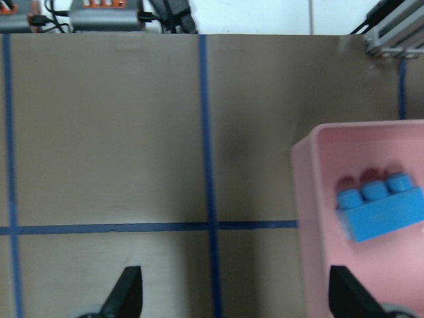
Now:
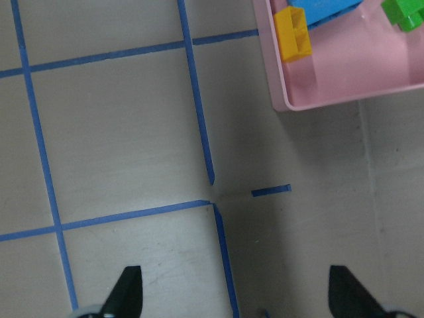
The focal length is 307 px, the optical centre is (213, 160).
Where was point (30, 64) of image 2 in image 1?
[19, 225]
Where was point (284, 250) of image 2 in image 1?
out of view
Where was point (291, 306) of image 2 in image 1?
out of view
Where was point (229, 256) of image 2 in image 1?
out of view
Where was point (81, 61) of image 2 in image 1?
[82, 231]
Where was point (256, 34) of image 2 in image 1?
[295, 227]
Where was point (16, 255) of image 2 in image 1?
out of view
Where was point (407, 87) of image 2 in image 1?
out of view
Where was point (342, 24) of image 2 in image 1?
[400, 229]
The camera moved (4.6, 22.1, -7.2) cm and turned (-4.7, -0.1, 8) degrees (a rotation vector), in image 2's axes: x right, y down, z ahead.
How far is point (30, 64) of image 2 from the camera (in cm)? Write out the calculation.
Same point in image 1: (19, 225)
Lens distortion: small
Without the rotation = (19, 225) rotated by (4.7, 0.1, -8) degrees = (32, 225)
Parallax in y = 225 - 64 = 161 px
Pixels from centre = 225 - 160 = 65 px
Depth = (focal length × move down - pixels from centre × move ahead) / parallax = (307 × 22.1 - 65 × (-7.2)) / 161 = (6784.7 - (-468)) / 161 = 7252.7 / 161 = 45.0 cm
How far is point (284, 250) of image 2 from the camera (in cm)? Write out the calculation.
Same point in image 1: out of view, so can't triangulate
Depth ≈ 47.2 cm
